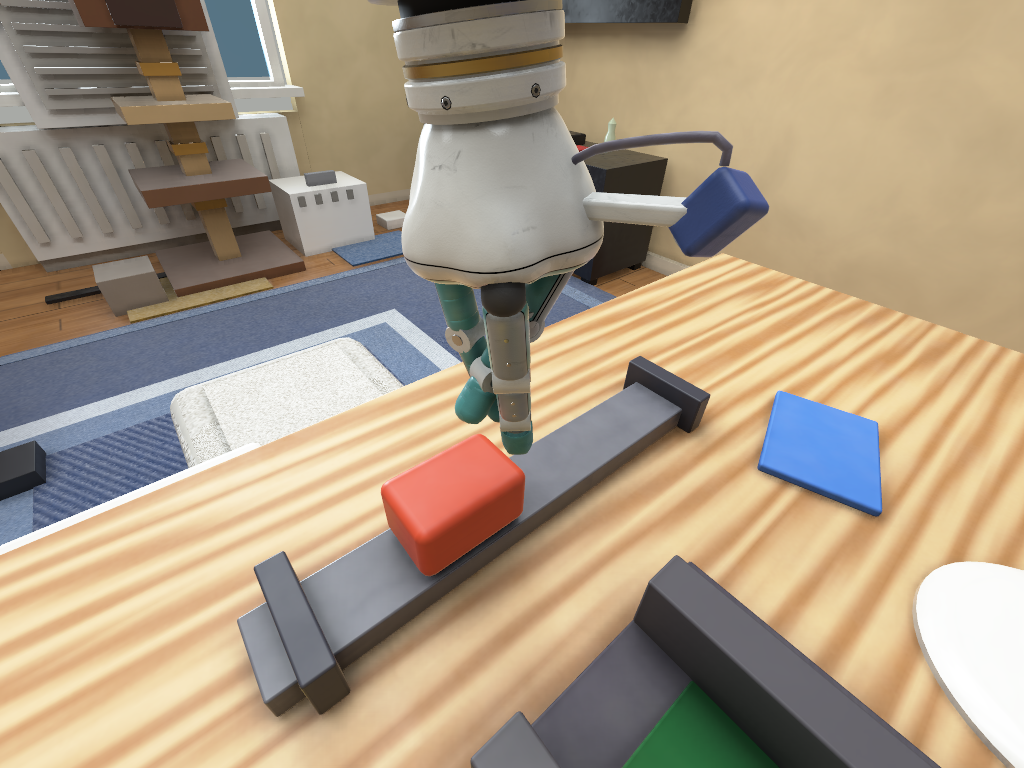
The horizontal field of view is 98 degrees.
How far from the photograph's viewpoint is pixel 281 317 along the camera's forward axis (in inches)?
85.31

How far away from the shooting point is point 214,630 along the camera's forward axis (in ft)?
0.98

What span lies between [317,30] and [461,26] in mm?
3788

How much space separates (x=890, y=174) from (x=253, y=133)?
3412 mm

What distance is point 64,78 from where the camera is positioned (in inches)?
82.78

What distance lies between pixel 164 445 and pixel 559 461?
1.60 m

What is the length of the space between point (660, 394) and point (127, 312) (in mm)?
2679

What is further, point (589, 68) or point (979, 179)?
point (589, 68)

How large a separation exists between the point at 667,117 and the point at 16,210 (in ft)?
11.46

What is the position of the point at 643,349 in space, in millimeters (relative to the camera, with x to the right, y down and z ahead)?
(177, -46, 595)

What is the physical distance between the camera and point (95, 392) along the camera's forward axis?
1680 millimetres

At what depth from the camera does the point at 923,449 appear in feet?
1.50

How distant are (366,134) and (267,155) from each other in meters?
0.85

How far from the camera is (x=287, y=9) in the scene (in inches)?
109.30

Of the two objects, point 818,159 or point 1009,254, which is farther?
point 818,159

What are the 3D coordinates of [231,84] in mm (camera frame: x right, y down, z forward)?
(-1724, -1841, 2719)

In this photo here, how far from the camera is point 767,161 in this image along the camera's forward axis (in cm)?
214.2

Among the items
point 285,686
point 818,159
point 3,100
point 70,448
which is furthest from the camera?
point 3,100

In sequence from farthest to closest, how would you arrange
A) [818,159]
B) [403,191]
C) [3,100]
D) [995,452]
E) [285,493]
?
[403,191]
[3,100]
[818,159]
[995,452]
[285,493]

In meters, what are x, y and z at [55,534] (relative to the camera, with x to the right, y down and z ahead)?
(-0.364, 0.120, 0.352)

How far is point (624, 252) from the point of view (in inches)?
103.14

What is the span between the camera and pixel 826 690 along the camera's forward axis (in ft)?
0.72

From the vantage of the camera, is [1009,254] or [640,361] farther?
[1009,254]
